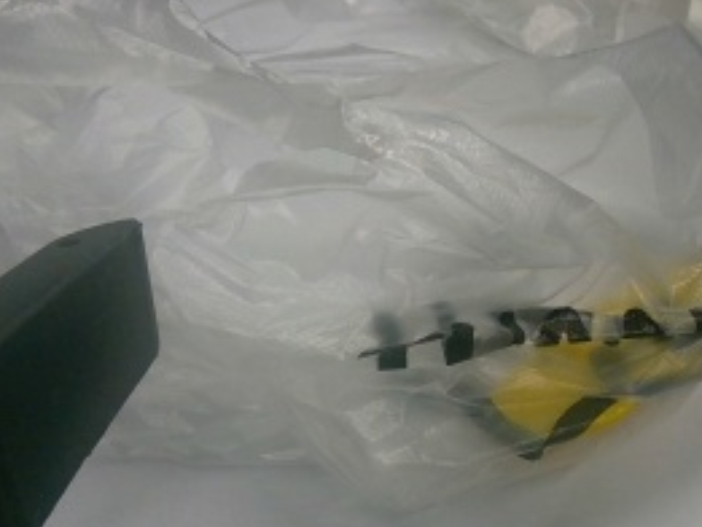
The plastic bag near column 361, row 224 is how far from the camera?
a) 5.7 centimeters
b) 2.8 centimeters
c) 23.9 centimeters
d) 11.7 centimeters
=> a) 5.7 centimeters
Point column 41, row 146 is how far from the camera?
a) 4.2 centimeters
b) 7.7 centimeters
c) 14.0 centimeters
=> b) 7.7 centimeters
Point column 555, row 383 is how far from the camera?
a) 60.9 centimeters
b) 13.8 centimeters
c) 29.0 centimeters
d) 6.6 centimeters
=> d) 6.6 centimeters
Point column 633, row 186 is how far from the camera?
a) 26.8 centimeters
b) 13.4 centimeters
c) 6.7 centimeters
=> c) 6.7 centimeters
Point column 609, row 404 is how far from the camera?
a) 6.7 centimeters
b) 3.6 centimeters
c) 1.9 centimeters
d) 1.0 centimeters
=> a) 6.7 centimeters
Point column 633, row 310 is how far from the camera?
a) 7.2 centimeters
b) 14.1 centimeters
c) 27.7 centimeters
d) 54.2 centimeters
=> a) 7.2 centimeters
